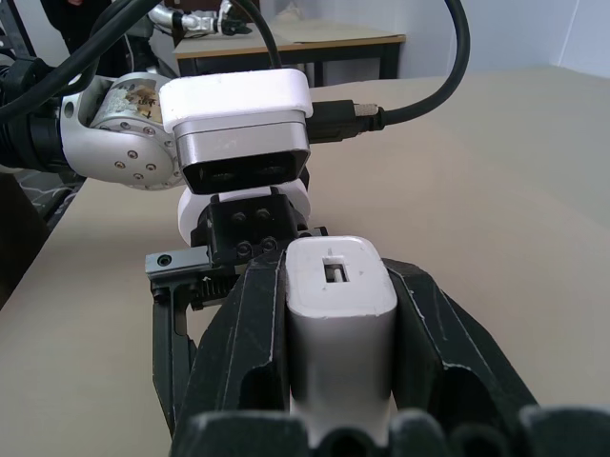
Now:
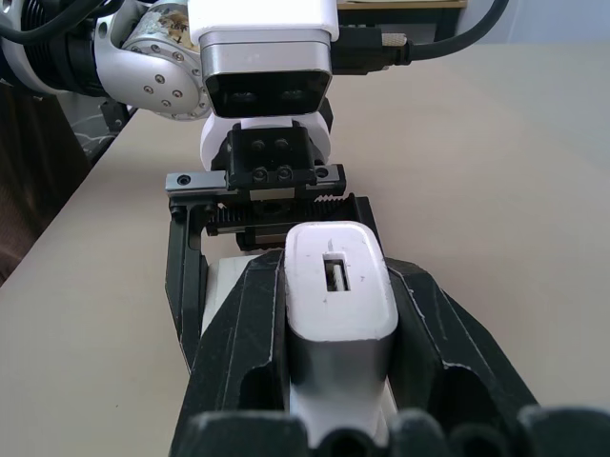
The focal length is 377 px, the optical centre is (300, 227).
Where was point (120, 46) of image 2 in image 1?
[88, 124]
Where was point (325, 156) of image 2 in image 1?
[306, 217]
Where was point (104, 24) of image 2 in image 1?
[70, 103]
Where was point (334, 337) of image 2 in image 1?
moved
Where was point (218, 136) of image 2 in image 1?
[198, 214]
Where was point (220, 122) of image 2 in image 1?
[197, 197]
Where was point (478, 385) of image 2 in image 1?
on the gripper
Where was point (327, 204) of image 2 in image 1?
hidden
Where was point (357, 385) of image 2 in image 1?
moved
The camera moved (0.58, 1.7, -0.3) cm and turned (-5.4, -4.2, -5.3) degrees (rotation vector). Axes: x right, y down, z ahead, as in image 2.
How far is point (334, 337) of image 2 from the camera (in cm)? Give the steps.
In image 1: it moved, so can't triangulate
Estimated depth ≈ 6.9 cm
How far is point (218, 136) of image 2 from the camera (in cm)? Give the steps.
In image 1: (198, 214)
Lens distortion: small
Without the rotation = (198, 214) rotated by (5.4, 4.2, 5.3) degrees = (230, 171)
Shift in y = 171 - 136 = 35 px
Pixels from centre = 171 - 227 = -56 px
Depth = (focal length · move down - pixels from centre · move ahead) / shift = (377 · 1.7 - (-56) · (-0.3)) / 35 = (640.9 - 16.8) / 35 = 624.1 / 35 = 17.8 cm
